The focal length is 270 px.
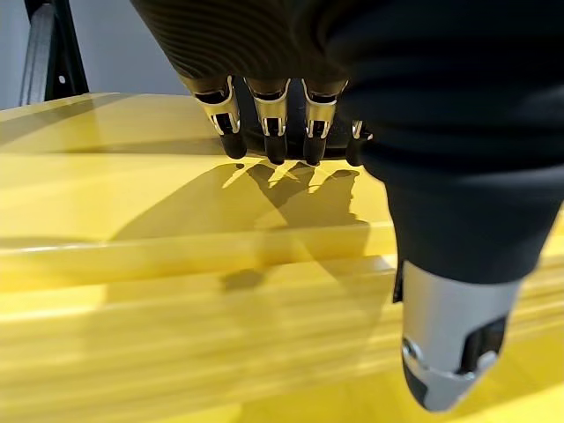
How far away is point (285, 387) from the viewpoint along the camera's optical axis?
0.355 ft

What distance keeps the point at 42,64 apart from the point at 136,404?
1.636 ft

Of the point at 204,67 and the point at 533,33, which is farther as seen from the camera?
the point at 204,67

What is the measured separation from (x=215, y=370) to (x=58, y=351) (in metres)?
0.045

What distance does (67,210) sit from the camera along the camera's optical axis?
105 millimetres

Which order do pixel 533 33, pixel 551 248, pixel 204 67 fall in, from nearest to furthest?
pixel 533 33 → pixel 204 67 → pixel 551 248

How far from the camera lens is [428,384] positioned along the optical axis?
70 millimetres

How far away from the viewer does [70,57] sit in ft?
1.408

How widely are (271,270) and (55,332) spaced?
0.200 feet

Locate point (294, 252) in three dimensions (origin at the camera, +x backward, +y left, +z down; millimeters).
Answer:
(-100, -2, 9)

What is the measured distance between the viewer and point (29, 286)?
87 millimetres

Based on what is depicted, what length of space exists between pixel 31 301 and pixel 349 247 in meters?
0.098

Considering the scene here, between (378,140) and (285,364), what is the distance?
8.4cm

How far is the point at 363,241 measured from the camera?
10.6 centimetres

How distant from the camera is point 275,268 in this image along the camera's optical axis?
0.303 ft

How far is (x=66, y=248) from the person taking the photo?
8.6 cm

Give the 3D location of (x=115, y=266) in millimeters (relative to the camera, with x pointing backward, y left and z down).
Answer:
(-87, 54, 12)

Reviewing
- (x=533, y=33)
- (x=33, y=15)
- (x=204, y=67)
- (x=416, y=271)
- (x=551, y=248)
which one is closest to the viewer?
(x=533, y=33)

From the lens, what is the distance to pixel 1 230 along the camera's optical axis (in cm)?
9.0

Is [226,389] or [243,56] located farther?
[226,389]

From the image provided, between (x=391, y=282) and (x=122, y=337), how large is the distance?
0.087m

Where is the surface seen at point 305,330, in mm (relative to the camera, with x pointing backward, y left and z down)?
(-97, -6, 36)

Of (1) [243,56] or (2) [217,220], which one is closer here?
(1) [243,56]
